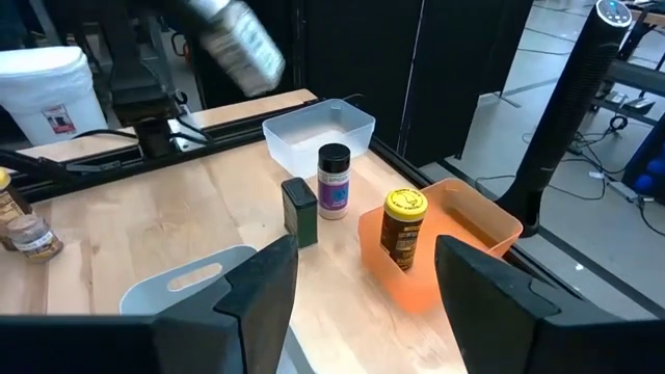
Tell me whether the jaws would still fall short of the yellow-lidded jar at pixel x=405, y=207 once pushed 20 centimeters along their axis. Reply YES or NO. -> YES
Tell me whether the jaws would still fall short of the black-lidded jar at pixel x=334, y=152 once pushed 56 centimeters along their axis. Reply YES or NO. -> NO
In this picture, the yellow-lidded jar at pixel x=405, y=207 is left of the gripper or right? -> right
quick check: the black-lidded jar at pixel x=334, y=152 left or right of the tool tip -> left
